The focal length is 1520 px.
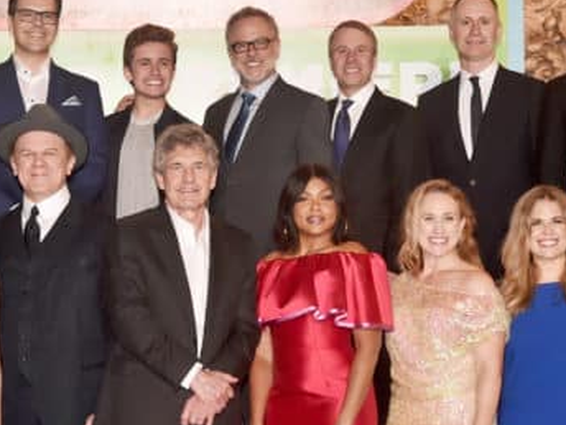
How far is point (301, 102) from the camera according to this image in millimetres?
5385

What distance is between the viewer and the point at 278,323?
187 inches

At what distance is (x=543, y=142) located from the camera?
5.59 metres

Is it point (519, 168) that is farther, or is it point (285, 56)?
point (285, 56)

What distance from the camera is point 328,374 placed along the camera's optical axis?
15.4 ft

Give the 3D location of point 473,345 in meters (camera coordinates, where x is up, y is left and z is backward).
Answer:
(-0.41, -0.59, -4.80)

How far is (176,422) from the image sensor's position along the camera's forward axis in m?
4.61

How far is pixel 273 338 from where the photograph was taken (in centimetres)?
478

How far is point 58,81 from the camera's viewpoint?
5.33 m

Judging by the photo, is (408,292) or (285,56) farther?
(285,56)

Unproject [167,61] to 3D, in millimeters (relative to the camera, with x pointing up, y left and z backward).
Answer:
(532, 411, -5408)

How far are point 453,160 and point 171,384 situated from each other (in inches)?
59.0

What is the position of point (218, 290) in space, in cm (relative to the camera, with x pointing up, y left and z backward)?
(-24, 20, -466)

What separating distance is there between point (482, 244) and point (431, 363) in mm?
775

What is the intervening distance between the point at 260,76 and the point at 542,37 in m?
6.34

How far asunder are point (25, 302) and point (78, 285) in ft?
0.58

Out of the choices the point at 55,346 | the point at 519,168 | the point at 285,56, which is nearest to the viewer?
the point at 55,346

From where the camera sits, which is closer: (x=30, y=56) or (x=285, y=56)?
(x=30, y=56)

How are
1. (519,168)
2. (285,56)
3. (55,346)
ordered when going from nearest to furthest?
(55,346), (519,168), (285,56)

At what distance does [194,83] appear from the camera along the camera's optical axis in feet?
22.5

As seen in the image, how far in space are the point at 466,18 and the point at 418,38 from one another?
138 centimetres

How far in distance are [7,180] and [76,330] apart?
730mm

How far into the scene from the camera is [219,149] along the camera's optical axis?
17.9 feet
